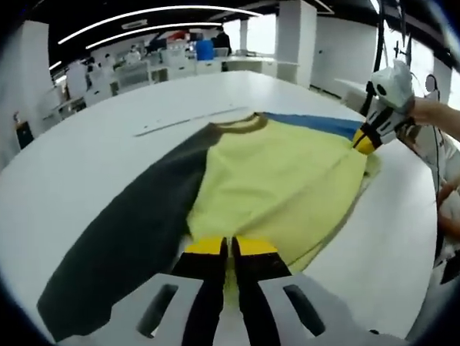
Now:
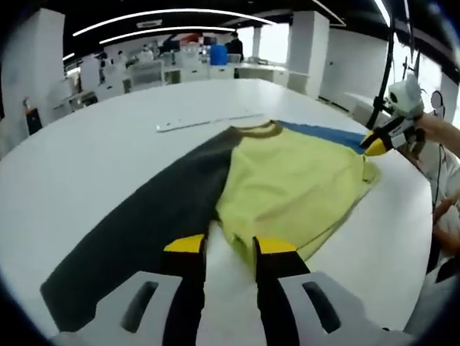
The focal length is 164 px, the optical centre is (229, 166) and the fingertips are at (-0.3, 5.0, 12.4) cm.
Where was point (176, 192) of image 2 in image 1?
[149, 201]
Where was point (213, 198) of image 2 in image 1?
[186, 206]
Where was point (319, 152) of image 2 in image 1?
[309, 144]
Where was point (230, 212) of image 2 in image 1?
[204, 223]
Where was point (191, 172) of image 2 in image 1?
[164, 177]
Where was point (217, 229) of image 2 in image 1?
[190, 242]
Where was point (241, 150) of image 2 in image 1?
[219, 149]
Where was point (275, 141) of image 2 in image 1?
[259, 135]
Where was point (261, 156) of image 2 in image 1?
[242, 154]
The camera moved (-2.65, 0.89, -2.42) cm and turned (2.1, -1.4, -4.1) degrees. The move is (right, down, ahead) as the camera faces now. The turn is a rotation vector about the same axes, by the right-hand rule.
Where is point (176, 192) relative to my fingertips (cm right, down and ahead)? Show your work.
Match in image 1: (149, 201)
Lens distortion: too large to triangulate
Depth by eye ≈ 20.4 cm
Right of the camera ≈ -6.9 cm
Down from the camera ≈ 3.3 cm
From the fingertips = (right, down, depth) - fingertips = (-6.9, 3.3, 20.4) - (-0.3, 5.0, 12.4) = (-6.6, -1.7, 8.0) cm
Is that point where the fingertips would close? no
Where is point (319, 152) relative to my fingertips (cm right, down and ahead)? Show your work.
Match in image 1: (309, 144)
Lens distortion: too large to triangulate
Depth by eye ≈ 30.0 cm
Right of the camera ≈ 18.6 cm
Down from the camera ≈ -3.0 cm
From the fingertips = (right, down, depth) - fingertips = (18.6, -3.0, 30.0) - (-0.3, 5.0, 12.4) = (18.9, -8.0, 17.6) cm
Is that point where the fingertips would close? no
